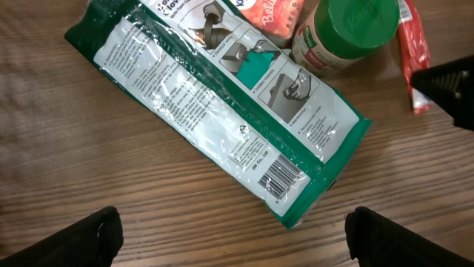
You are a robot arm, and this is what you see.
**Using top-left origin pixel coordinates, which of the green packet at (180,51) or the black barcode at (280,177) has the minimum vertical coordinate?**
the green packet

**Sweeping the black barcode closer to the green packet at (180,51): fingers go on which side of the black barcode, right or left, in the camera view?**
right

**To line the green packet at (180,51) up vertically with the black barcode in the picture, must the green packet at (180,51) slide to the left?**
no

